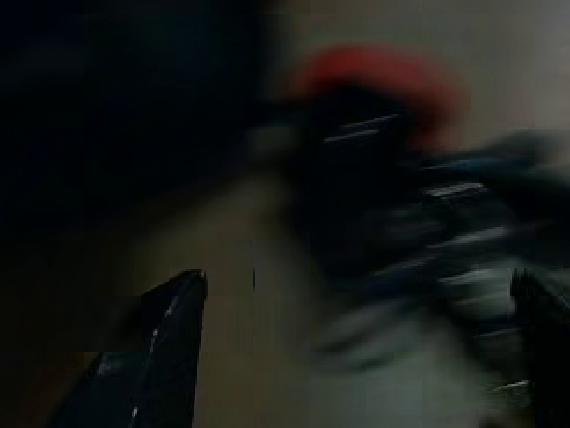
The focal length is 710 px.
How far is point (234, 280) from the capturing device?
0.475 feet

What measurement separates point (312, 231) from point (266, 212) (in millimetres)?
16

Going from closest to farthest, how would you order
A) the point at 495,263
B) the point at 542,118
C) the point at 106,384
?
1. the point at 106,384
2. the point at 495,263
3. the point at 542,118

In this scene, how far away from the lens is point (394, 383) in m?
0.125

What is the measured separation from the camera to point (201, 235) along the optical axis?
0.513 ft

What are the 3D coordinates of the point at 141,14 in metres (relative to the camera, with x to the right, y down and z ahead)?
(-0.031, -0.044, 0.155)

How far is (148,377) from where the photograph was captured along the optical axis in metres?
0.082

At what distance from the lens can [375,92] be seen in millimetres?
152

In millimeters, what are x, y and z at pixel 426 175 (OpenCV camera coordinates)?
(30, -8, 144)

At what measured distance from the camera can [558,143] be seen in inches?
6.51

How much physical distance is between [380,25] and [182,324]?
140 mm

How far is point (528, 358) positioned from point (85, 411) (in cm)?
6.3

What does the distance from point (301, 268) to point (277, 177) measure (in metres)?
0.030

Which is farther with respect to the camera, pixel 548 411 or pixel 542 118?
pixel 542 118

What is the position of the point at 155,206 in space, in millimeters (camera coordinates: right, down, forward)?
(-30, -2, 165)

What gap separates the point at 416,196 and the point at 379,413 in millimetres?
45

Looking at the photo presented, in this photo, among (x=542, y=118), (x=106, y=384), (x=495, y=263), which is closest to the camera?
(x=106, y=384)

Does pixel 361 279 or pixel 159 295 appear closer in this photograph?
pixel 159 295

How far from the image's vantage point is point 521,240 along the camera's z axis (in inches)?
5.53

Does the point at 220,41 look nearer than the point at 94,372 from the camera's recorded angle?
No

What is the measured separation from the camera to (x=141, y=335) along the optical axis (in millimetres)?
88

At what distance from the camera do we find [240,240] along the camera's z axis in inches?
6.04
